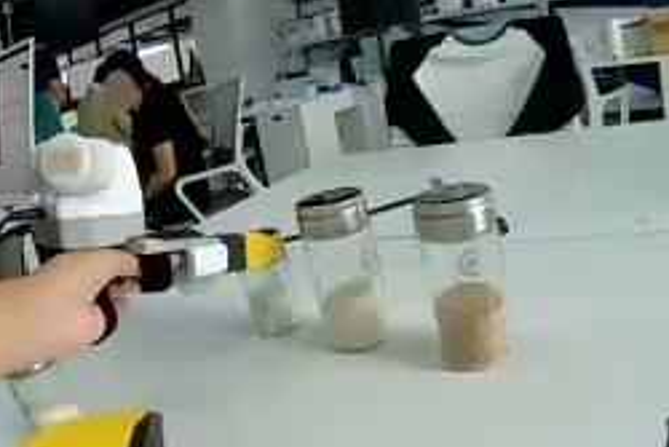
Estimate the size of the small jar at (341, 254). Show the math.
Real span ≈ 12.6 cm
Endpoints: (326, 190), (365, 348)
Span in pixels = √((365 − 326)² + (348 − 190)²) = 163 px
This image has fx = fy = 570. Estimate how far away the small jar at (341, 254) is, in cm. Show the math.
Distance from the camera = focal length × real span / span in pixels = 570 × 12.6 / 163 = 44.1 cm
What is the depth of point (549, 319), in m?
0.416
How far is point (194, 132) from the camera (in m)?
2.163
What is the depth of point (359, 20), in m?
3.887
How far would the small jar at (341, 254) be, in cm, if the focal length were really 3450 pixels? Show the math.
Distance from the camera = focal length × real span / span in pixels = 3450 × 12.6 / 163 = 266.7 cm
